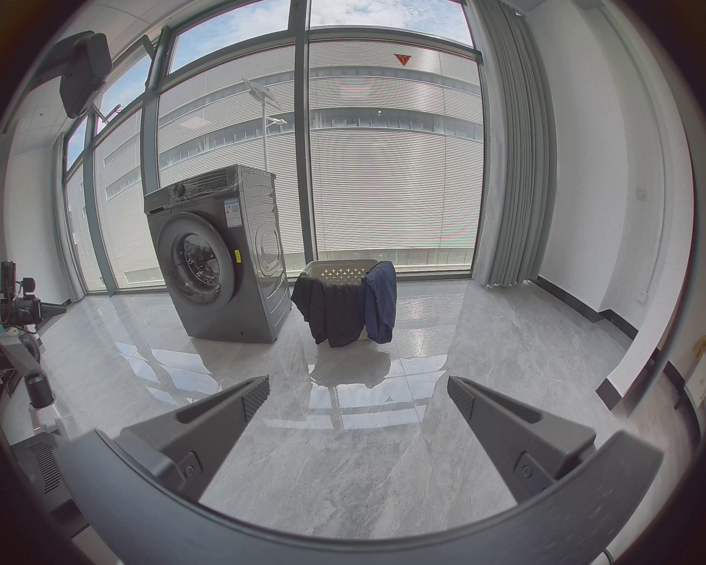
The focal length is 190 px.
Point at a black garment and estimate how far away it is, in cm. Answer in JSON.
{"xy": [329, 309], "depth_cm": 81.0}
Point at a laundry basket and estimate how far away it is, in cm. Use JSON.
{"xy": [339, 271], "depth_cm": 104.6}
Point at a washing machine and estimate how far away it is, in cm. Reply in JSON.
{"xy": [214, 230], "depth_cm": 62.1}
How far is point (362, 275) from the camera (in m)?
1.057
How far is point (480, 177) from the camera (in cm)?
133.5
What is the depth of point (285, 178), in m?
1.263
